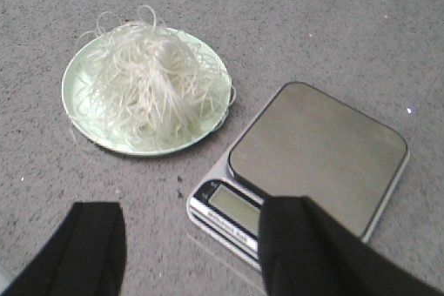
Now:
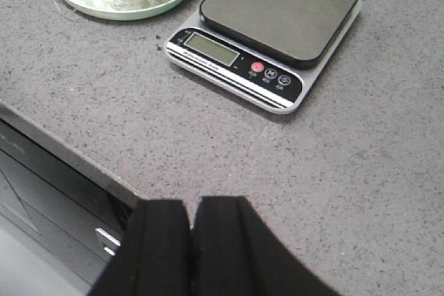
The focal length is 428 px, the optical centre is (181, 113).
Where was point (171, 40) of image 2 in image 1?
[194, 195]
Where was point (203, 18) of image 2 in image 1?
[232, 172]
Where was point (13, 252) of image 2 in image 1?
out of view
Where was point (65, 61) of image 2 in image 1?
hidden
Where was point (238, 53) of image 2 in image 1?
hidden
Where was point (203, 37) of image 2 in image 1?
[230, 193]
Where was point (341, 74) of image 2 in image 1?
[384, 243]
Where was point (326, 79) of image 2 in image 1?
hidden
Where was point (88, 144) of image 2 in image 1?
out of view
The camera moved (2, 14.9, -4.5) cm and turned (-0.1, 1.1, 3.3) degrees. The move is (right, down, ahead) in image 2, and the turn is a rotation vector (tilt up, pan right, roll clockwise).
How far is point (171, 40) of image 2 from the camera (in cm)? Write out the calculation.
Match in image 1: (194, 195)
Lens distortion: small
With the camera's turn undone = (194, 195) rotated by (0.1, -1.1, -3.3) degrees = (190, 194)
Parallax in y = 194 − 40 = 154 px
Pixels from centre = 194 − 113 = 81 px
Depth = (focal length × move down − pixels from centre × move ahead) / parallax = (428 × 14.9 − 81 × (-4.5)) / 154 = (6377.2 − (-364.5)) / 154 = 6741.7 / 154 = 43.8 cm
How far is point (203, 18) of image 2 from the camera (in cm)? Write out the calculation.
Match in image 1: (232, 172)
Lens distortion: small
With the camera's turn undone = (232, 172) rotated by (0.1, -1.1, -3.3) degrees = (227, 168)
Parallax in y = 168 − 18 = 150 px
Pixels from centre = 168 − 113 = 55 px
Depth = (focal length × move down − pixels from centre × move ahead) / parallax = (428 × 14.9 − 55 × (-4.5)) / 150 = (6377.2 − (-247.5)) / 150 = 6624.7 / 150 = 44.2 cm
